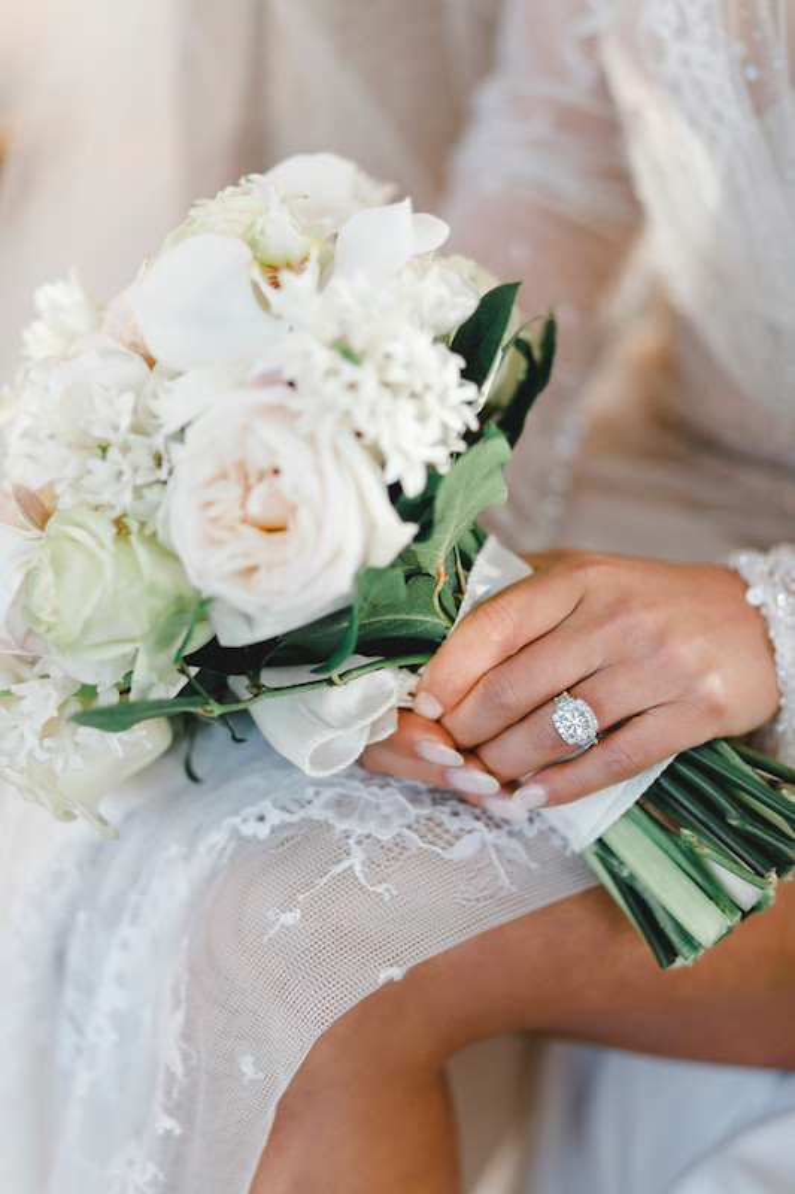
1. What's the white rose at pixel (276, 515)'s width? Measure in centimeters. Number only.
8.9
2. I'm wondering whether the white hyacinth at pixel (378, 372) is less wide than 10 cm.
Yes.
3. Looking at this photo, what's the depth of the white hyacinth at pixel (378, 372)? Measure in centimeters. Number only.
48.3
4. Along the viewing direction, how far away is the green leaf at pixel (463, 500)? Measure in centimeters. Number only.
55.8
